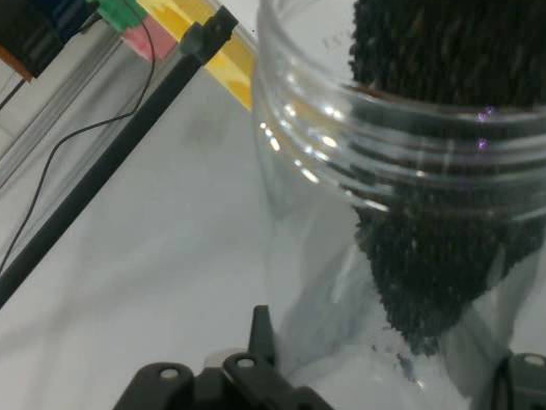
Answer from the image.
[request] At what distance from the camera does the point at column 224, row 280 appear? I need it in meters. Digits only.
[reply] 1.18
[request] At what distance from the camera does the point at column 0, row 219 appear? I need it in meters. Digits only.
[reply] 2.56
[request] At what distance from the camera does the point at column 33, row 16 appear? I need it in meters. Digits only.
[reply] 2.32
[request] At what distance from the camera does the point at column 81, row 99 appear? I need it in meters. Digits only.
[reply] 2.76
